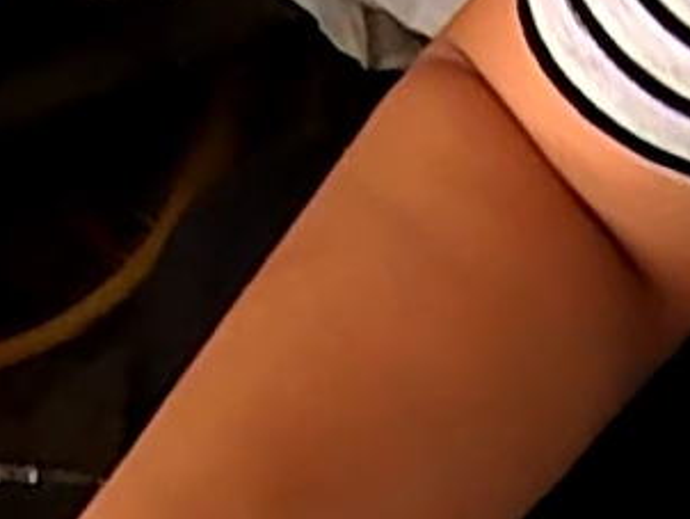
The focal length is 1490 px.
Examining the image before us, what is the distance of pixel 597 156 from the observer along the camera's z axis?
33.2cm

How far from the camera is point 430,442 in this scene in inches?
11.30

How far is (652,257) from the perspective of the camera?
1.132ft

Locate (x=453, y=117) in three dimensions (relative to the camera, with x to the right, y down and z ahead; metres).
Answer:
(0.024, -0.031, 0.338)

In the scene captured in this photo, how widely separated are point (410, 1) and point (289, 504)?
35.2cm

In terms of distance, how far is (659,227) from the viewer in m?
0.343

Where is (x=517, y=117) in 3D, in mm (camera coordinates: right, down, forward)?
(37, -31, 334)

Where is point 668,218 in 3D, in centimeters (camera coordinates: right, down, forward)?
(7.2, -0.9, 34.3)

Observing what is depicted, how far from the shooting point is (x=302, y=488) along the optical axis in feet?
0.863

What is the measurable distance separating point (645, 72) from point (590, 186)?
0.118ft

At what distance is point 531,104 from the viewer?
333 millimetres

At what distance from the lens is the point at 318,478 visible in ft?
0.870

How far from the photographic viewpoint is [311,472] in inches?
10.44

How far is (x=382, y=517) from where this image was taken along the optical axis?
27.5cm
